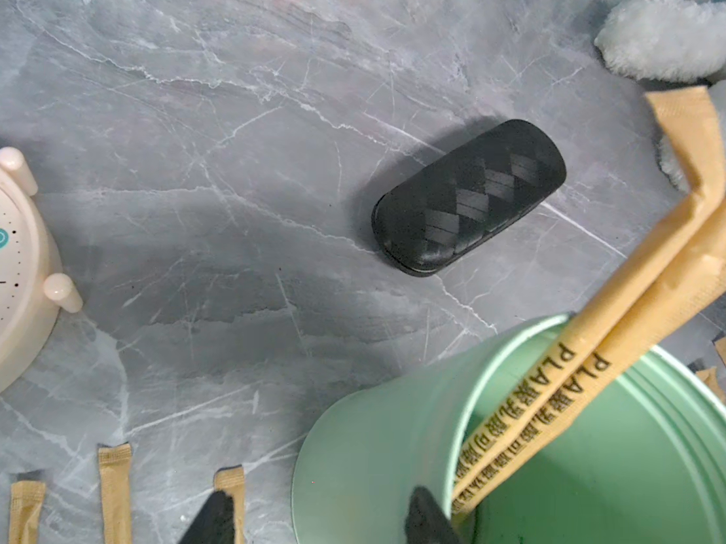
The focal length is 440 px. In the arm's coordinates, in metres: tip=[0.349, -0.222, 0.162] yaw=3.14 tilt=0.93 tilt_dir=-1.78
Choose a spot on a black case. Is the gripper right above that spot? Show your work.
Black case: pixel (498, 175)
Where the gripper would land: (251, 492)
Error right in the image: about 0.145 m
Error up in the image: about 0.175 m
Image right, in the arm's axes = (cos(yaw), sin(yaw)) = (cos(3.14), sin(3.14)) = (-1.000, 0.002)
Image up, in the arm's axes = (-sin(yaw), cos(yaw)) = (-0.002, -1.000)
Move = error right * image right + error up * image up = 0.145 * (-1.000, 0.002) + 0.175 * (-0.002, -1.000) = (-0.145, -0.175) m
Goal = tip + move = (0.349, -0.222) + (-0.145, -0.175) = (0.204, -0.397) m
Length of the move = sqrt((-0.145)^2 + (-0.175)^2) = 0.227 m
Lined up (within 0.02 m)? 0.227 >= 0.02, so no
